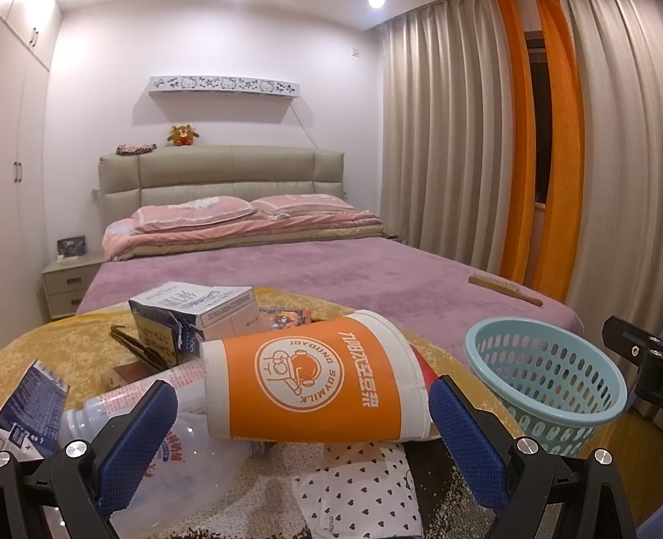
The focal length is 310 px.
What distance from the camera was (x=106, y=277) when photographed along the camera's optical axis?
1024mm

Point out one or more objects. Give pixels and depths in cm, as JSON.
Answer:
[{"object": "orange paper cup", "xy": [312, 383], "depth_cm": 14.2}, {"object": "yellow blanket", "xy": [50, 349], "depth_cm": 23.6}]

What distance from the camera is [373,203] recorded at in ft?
9.30

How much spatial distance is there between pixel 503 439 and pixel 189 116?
2402 millimetres

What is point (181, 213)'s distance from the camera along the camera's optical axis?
4.907 ft

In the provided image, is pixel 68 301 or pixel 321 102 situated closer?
pixel 68 301

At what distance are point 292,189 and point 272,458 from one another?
2.21 m

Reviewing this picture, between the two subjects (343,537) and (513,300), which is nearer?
(343,537)

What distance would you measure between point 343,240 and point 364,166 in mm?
1181

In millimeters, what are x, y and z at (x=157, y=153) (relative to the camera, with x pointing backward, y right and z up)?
(-1734, -1120, 792)

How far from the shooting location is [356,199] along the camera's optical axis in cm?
275.4

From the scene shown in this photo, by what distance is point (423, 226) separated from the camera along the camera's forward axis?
2.32m

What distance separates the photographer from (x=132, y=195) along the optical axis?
1676 millimetres

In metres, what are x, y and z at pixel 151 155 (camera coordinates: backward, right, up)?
(-1.708, -1.147, 0.770)

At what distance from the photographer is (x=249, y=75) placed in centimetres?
199.9

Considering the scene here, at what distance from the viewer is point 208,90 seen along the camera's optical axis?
184.5 cm

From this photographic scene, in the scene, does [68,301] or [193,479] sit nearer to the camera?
[193,479]

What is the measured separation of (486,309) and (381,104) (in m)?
2.42
